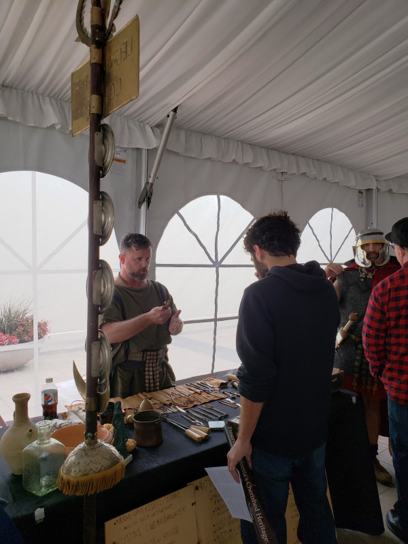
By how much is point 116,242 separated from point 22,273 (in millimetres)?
753

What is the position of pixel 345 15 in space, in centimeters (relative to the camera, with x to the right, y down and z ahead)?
(67, -122, 167)

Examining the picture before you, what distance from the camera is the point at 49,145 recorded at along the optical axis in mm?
2568

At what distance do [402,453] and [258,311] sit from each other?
1303 mm

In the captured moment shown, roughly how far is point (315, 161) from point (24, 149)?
3.03 metres

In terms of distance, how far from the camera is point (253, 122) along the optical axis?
2904 mm

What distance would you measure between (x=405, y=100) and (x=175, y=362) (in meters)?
2.92

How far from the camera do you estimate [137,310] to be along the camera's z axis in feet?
7.33

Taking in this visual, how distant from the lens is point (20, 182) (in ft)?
8.29

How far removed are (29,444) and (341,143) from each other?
3.53 metres

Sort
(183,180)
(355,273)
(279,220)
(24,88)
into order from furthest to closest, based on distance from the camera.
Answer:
(183,180)
(355,273)
(24,88)
(279,220)

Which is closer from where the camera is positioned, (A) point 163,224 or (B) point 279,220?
(B) point 279,220

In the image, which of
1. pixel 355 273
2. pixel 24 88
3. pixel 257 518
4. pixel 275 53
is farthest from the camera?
pixel 355 273

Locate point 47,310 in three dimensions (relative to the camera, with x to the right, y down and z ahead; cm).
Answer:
(-122, 30, 277)

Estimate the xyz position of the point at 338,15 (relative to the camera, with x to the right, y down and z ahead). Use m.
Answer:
(0.64, -1.22, 1.68)

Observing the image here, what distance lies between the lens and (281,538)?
1.32m

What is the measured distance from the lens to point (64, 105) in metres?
2.46

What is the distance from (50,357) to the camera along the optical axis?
2.82 meters

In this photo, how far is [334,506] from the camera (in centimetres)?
201

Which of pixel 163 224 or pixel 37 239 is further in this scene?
pixel 163 224

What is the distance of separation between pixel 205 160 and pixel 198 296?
51.7 inches

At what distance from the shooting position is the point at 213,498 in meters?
1.48

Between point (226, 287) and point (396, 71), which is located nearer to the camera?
point (396, 71)
